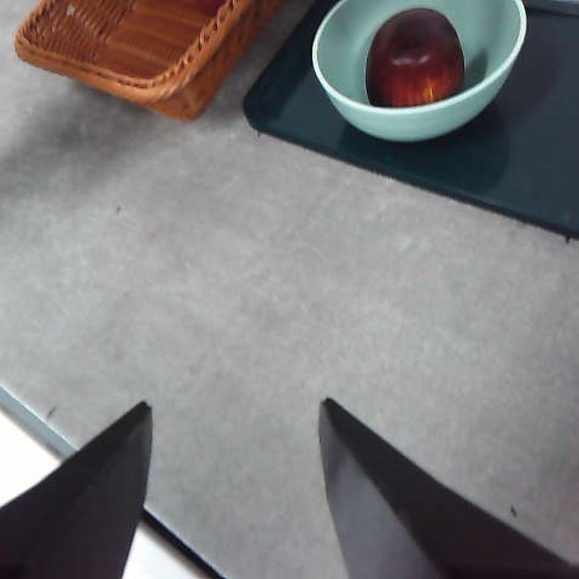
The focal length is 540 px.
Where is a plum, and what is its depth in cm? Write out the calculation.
Pixel: (415, 57)
Endpoints: (367, 57), (462, 57)
Size in the image = 462 - 367 = 95 px
Actual size ≈ 5.5 cm
Distance = focal length · actual size / size in the image = 540 · 5.5 / 95 = 31.3 cm
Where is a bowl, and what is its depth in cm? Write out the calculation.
Pixel: (416, 122)
Endpoints: (315, 70), (509, 70)
Size in the image = 509 - 315 = 194 px
Actual size ≈ 10.6 cm
Distance = focal length · actual size / size in the image = 540 · 10.6 / 194 = 29.5 cm
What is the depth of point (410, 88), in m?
0.32
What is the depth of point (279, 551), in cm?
28.3
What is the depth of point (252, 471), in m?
0.30
